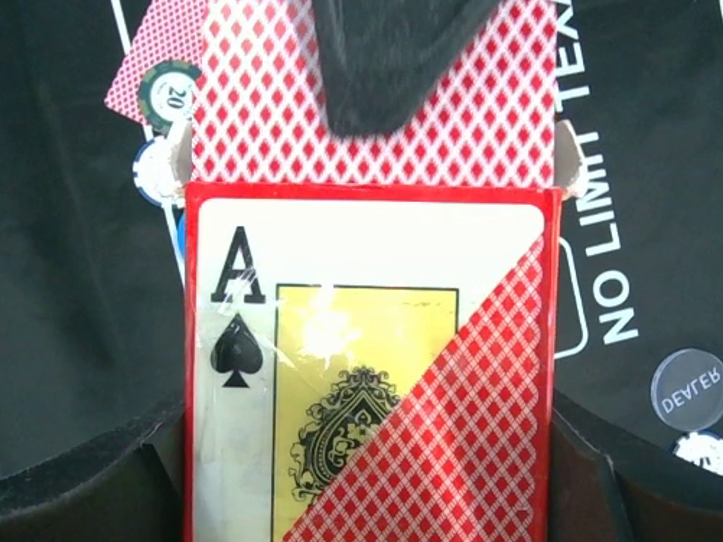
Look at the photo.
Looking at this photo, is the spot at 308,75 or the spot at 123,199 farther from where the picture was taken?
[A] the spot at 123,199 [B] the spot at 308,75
A

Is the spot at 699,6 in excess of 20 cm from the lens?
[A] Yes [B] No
A

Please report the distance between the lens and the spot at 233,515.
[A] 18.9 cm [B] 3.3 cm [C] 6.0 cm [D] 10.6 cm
D

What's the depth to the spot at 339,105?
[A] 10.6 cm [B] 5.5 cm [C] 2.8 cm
A

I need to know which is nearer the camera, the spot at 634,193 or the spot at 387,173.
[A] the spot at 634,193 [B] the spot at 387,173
B

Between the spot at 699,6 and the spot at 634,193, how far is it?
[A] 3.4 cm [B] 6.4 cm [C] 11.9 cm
C

